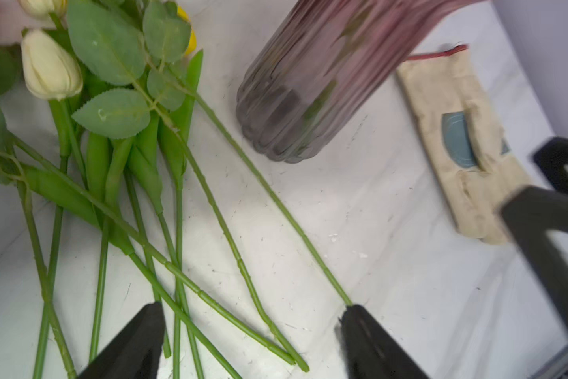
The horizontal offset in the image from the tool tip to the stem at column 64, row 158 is 15.5cm to the left.
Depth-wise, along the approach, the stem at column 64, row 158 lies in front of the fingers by 13.3cm.
